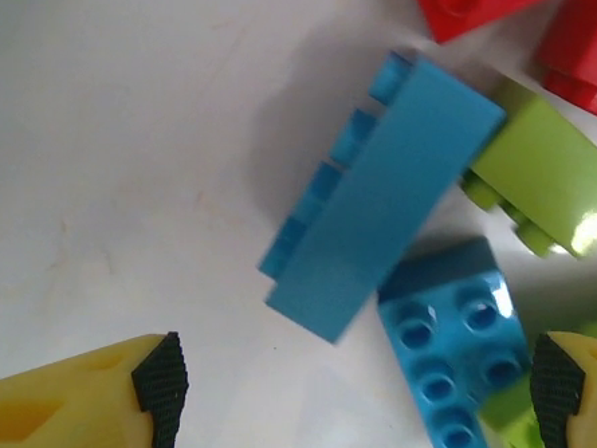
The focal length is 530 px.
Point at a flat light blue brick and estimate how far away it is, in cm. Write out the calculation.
Position in the image: (454, 360)
Endpoints: (410, 391), (526, 344)
Size in the image = √((526 - 410)² + (391 - 344)²) = 125 px
Real size ≈ 3.1 cm
Depth = focal length · real size / size in the image = 530 · 3.1 / 125 = 13.1 cm
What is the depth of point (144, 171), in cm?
14.4
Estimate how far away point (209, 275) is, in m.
0.152
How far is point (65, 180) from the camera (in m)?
0.147
